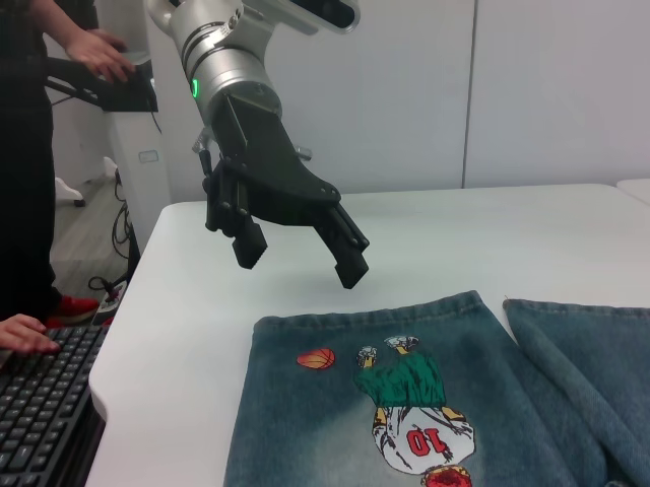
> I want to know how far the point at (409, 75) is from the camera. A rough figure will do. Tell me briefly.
The camera depth at the point at (409, 75) is 80 cm.
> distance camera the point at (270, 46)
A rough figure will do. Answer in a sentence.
Measured from the camera, the point at (270, 46) is 77 cm away.
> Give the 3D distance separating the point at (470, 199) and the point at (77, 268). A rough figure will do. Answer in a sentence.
A string stretched from the point at (470, 199) to the point at (77, 268) would measure 199 cm.
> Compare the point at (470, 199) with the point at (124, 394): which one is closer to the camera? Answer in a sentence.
Of the two, the point at (470, 199) and the point at (124, 394), the one nearest the camera is the point at (124, 394).
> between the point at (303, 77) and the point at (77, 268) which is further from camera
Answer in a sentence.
Of the point at (303, 77) and the point at (77, 268), the one sitting further away is the point at (77, 268).
